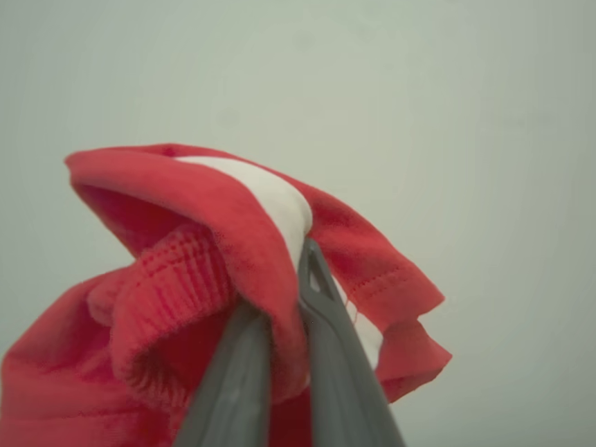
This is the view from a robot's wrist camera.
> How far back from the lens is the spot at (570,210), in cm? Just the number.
52.7
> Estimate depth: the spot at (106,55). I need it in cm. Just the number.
64.8
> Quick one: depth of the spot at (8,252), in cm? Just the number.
71.7
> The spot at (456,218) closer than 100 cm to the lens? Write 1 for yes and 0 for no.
1
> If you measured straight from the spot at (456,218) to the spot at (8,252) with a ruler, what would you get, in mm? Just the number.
902
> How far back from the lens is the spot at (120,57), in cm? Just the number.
64.3
